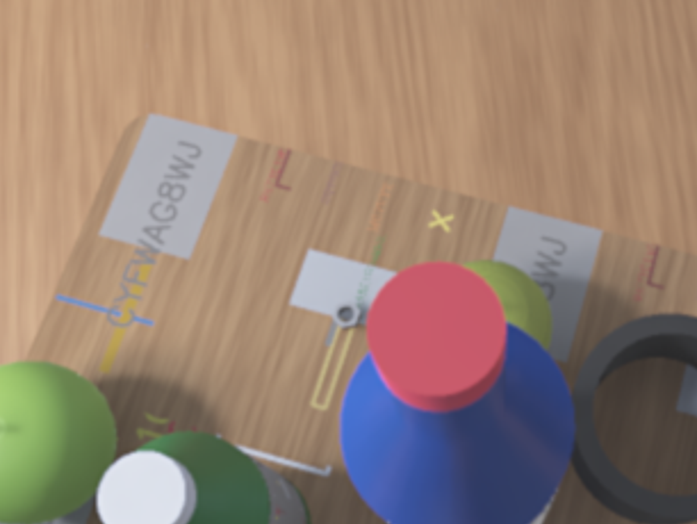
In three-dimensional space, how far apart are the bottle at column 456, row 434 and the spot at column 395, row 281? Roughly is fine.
~55mm

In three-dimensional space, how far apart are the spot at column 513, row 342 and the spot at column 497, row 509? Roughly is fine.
~50mm

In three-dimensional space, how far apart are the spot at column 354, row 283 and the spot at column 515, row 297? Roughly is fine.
~105mm

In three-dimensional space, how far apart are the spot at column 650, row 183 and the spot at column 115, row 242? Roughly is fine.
~291mm

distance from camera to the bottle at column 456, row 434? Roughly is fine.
~256mm

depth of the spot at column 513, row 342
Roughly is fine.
~305mm

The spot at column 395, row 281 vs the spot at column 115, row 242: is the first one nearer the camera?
yes

